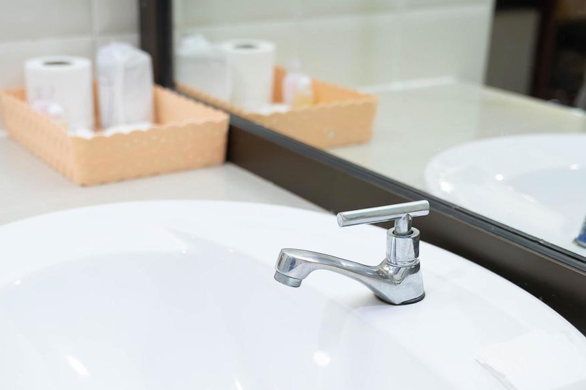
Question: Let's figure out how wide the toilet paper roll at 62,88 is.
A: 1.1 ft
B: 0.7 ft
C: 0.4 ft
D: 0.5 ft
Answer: C

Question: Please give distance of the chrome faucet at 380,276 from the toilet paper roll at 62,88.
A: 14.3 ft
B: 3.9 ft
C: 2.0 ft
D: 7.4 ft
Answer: C

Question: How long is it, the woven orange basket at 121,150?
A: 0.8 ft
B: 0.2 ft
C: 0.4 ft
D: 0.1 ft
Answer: A

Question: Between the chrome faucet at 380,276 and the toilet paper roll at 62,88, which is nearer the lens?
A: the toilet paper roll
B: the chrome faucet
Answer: B

